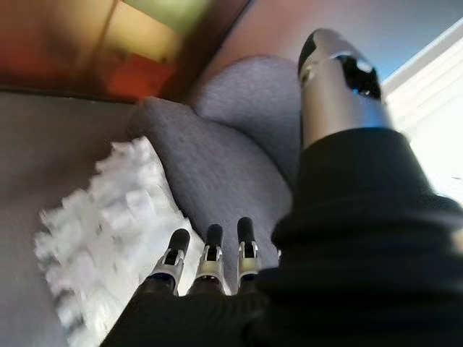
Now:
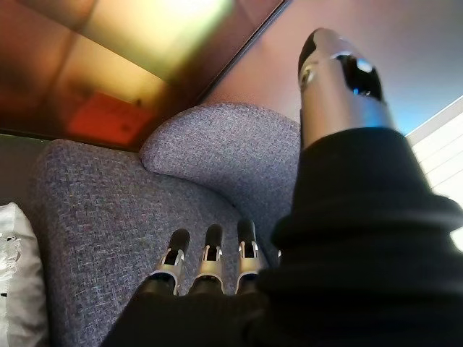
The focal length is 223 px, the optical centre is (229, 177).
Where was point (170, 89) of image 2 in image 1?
[188, 44]
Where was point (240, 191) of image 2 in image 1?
[262, 131]
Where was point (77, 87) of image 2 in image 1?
[116, 50]
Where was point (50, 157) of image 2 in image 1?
[146, 109]
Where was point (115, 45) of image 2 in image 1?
[146, 7]
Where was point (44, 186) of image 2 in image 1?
[149, 128]
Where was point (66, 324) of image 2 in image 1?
[191, 202]
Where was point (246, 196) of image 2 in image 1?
[267, 134]
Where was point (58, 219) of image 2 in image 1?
[168, 147]
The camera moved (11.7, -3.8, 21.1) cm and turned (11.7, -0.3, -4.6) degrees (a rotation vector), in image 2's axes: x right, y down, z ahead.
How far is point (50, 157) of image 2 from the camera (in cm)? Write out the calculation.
Same point in image 1: (146, 109)
Lens distortion: small
Corrected for the turn = (146, 109) rotated by (-11.7, 0.3, 4.6) degrees = (154, 150)
Disparity in x = 154 − 50 = 104 px
Pixels from centre = 154 − 229 = -75 px
Depth = (focal length × move right − pixels from centre × move ahead) / disparity = (223 × 11.7 − (-75) × 21.1) / 104 = (2609.1 − (-1582.5)) / 104 = 4191.6 / 104 = 40.3 cm
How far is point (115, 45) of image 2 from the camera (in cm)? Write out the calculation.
Same point in image 1: (146, 7)
Lens distortion: small
Corrected for the turn = (146, 7) rotated by (-11.7, 0.3, 4.6) degrees = (168, 65)
Disparity in x = 168 − 115 = 53 px
Pixels from centre = 168 − 229 = -61 px
Depth = (focal length × move right − pixels from centre × move ahead) / disparity = (223 × 11.7 − (-61) × 21.1) / 53 = (2609.1 − (-1287.1)) / 53 = 3896.2 / 53 = 73.5 cm
